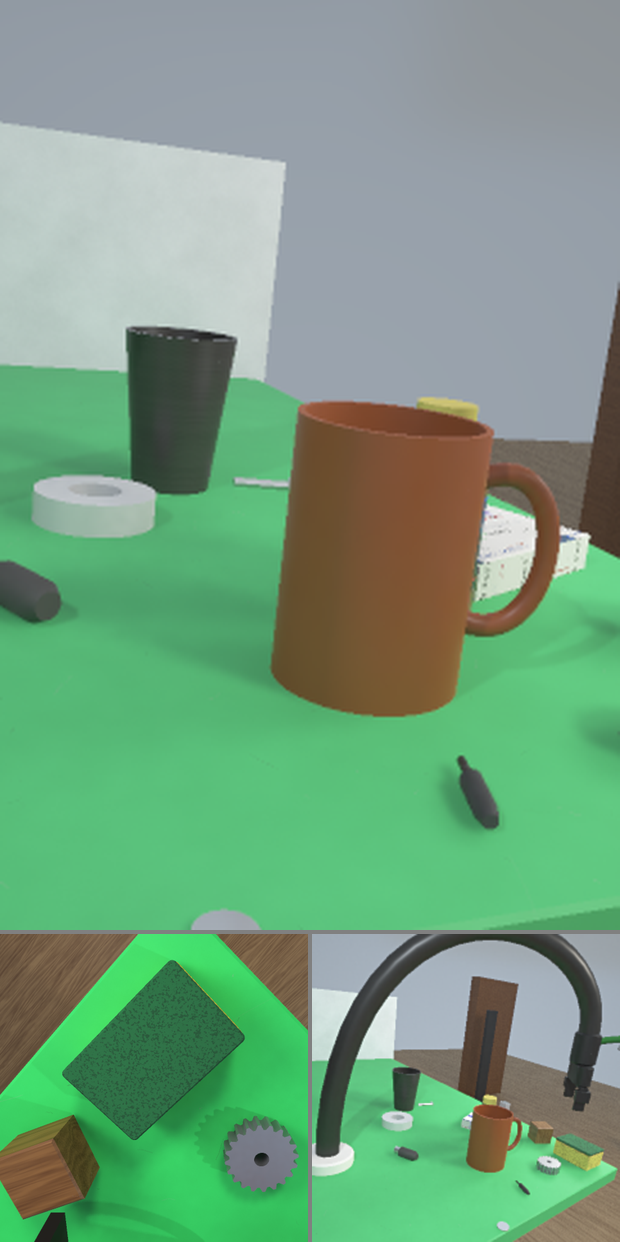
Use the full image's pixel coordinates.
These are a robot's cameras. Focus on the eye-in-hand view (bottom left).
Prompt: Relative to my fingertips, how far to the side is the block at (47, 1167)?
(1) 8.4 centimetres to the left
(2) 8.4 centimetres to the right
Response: 1

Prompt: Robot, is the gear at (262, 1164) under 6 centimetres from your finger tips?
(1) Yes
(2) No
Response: 2

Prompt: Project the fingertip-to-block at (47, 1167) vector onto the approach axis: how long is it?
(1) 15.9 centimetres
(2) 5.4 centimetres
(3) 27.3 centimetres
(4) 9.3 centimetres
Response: 4

